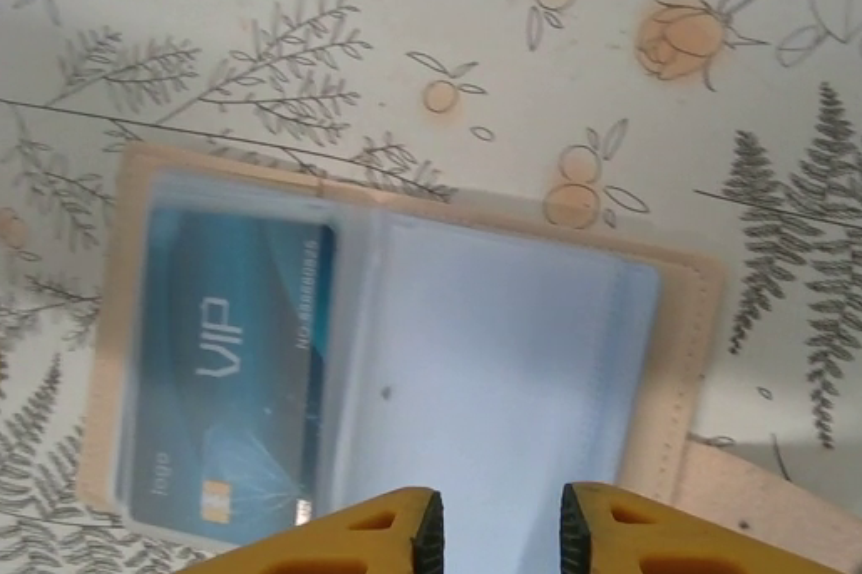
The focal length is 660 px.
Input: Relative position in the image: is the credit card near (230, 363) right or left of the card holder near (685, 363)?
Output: left
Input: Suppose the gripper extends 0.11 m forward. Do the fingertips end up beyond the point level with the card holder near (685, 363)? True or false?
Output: true
